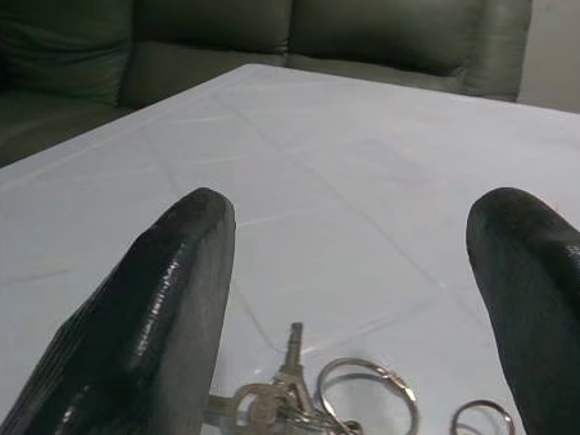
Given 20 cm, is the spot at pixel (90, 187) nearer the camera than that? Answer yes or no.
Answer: no
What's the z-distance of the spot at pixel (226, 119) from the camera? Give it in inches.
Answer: Approximately 21.0 in.
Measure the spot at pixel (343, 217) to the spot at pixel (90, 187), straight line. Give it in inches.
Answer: They're about 6.8 in apart.
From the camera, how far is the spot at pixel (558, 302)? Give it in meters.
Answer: I'd say 0.067 m.
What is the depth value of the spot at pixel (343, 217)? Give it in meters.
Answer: Approximately 0.358 m.
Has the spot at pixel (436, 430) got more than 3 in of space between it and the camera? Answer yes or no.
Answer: yes
